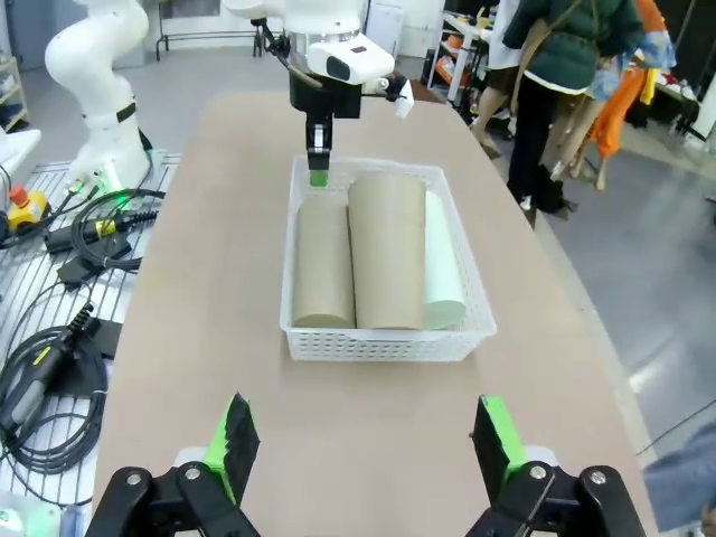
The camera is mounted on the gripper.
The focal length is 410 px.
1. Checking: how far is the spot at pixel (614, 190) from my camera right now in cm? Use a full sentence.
The distance from the camera to the spot at pixel (614, 190) is 256.3 centimeters.
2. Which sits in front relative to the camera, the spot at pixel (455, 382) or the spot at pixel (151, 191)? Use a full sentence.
In the comparison between the spot at pixel (455, 382) and the spot at pixel (151, 191), the closer to the camera is the spot at pixel (455, 382).
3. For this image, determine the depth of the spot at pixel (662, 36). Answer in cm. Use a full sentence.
The spot at pixel (662, 36) has a depth from the camera of 127.4 centimeters.
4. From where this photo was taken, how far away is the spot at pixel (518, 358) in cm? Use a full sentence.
The spot at pixel (518, 358) appears at a camera distance of 45.9 centimeters.
